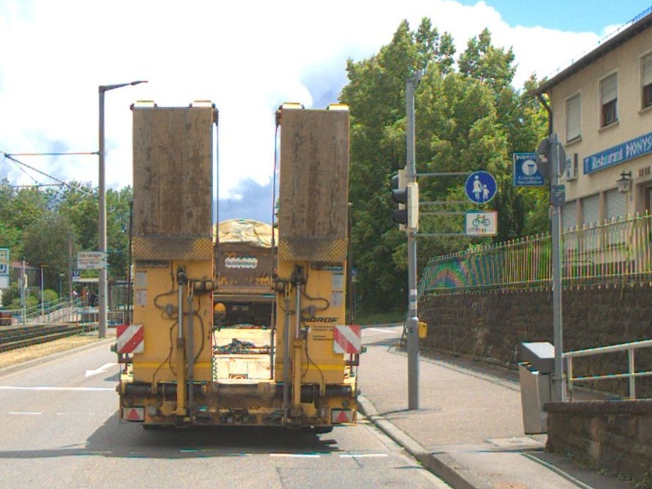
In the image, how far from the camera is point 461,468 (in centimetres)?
1010

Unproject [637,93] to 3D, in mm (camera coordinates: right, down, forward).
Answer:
(8073, -3721, 31550)

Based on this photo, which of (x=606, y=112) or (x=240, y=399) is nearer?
(x=240, y=399)

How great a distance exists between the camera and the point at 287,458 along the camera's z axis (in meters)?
11.6

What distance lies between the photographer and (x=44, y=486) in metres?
9.57

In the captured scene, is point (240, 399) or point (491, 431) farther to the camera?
point (491, 431)

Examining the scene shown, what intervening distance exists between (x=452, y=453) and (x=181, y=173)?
3744 millimetres

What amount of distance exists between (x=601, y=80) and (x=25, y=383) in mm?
19853

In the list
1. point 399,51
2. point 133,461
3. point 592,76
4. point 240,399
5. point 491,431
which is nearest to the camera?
point 133,461

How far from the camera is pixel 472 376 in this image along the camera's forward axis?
21.2 m

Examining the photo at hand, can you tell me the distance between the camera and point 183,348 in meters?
11.9

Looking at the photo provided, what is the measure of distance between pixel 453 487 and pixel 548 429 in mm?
2205

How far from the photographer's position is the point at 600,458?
10.2m

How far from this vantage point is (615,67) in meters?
33.0

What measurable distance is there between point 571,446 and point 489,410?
175 inches

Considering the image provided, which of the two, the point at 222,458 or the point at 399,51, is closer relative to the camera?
the point at 222,458

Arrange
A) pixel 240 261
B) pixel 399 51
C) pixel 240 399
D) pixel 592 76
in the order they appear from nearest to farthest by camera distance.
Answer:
pixel 240 399
pixel 240 261
pixel 592 76
pixel 399 51

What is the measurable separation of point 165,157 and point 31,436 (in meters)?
3.73

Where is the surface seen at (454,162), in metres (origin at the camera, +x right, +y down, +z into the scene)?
(6.19, -3.77, 57.71)

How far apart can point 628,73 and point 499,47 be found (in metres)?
29.6

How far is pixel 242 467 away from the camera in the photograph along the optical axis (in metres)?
10.8

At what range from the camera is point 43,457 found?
37.5ft

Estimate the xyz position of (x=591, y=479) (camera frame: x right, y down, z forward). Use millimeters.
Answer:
(2105, 1789, 9488)
